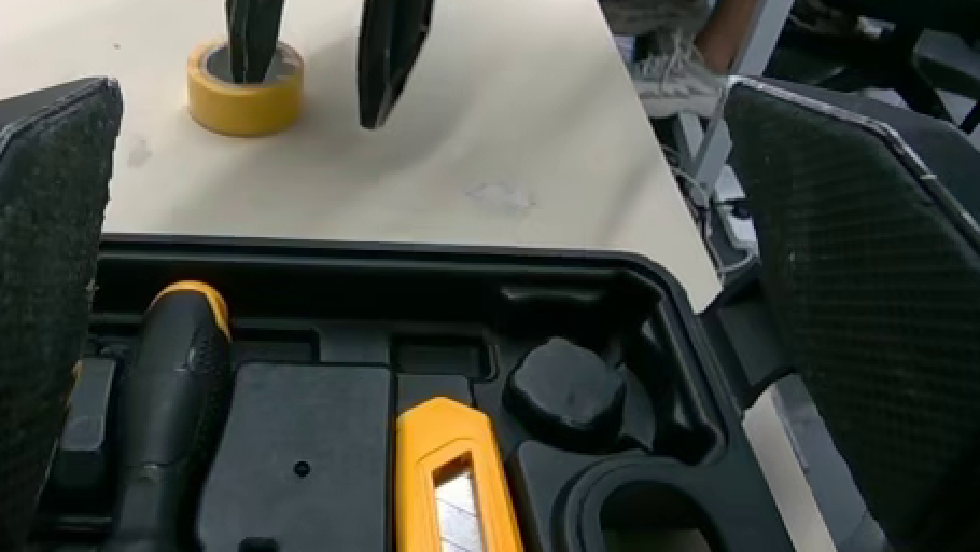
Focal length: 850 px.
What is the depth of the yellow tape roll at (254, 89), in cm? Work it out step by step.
Real size ~ 4.5 cm
Edges: (188, 89), (300, 89)
Size in the image = 300 - 188 = 112 px
Distance = focal length * real size / size in the image = 850 * 4.5 / 112 = 34.2 cm
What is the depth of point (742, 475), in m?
0.188
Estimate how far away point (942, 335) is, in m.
0.064
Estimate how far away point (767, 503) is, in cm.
18.3
